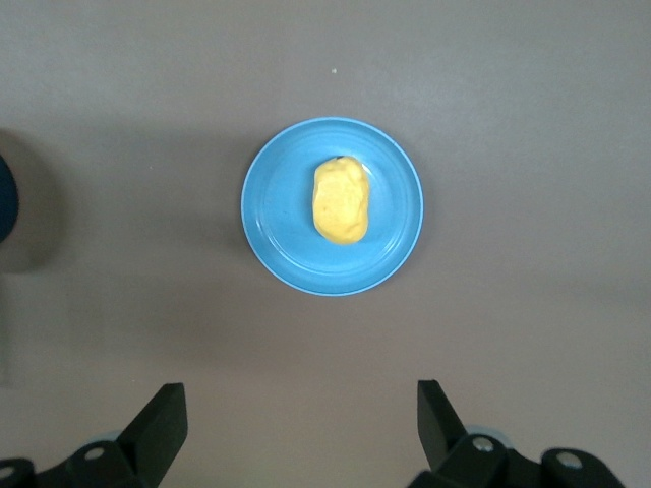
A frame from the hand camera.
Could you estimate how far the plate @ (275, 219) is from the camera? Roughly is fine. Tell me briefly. The distance from the camera to the plate @ (275, 219) is 45 centimetres.
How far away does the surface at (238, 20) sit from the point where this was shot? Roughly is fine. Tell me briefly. Seen from the camera, the surface at (238, 20) lies at a depth of 40 centimetres.
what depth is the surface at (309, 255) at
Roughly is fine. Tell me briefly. Relative to the camera, the surface at (309, 255) sits at a depth of 46 centimetres.
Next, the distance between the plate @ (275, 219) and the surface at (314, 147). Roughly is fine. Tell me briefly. Between the plate @ (275, 219) and the surface at (314, 147), the distance is 9 centimetres.
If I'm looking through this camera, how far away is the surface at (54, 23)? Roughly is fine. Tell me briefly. The camera sees the surface at (54, 23) at a depth of 41 centimetres.
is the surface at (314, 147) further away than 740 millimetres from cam No.
